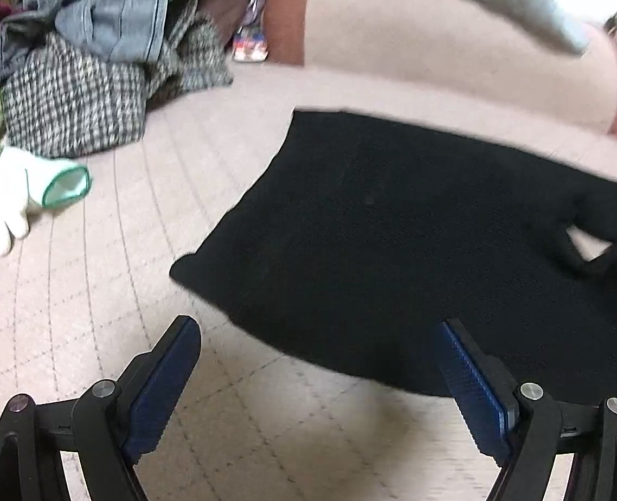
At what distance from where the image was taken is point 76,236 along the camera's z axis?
0.272 m

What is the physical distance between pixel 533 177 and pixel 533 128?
21.9 cm

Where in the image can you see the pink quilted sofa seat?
(116, 295)

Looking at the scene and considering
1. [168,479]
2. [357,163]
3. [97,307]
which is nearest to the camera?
[168,479]

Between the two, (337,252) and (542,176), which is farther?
(542,176)

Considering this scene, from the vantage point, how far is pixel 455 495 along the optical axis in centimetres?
11.0

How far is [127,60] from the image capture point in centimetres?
34.7

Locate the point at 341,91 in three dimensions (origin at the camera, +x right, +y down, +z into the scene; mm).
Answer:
(55, -267, 515)

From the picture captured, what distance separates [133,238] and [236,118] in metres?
0.256

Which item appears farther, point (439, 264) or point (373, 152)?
point (373, 152)

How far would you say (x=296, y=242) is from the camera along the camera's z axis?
0.239 m

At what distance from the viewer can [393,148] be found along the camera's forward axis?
0.316m

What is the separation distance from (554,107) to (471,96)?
16.9 centimetres

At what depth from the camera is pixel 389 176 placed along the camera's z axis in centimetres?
28.6

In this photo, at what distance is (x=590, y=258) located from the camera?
0.656 feet

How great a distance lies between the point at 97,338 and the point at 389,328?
188 millimetres

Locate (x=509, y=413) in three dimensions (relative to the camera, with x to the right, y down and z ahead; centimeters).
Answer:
(4.7, 3.9, 6.2)

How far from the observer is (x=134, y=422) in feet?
0.208
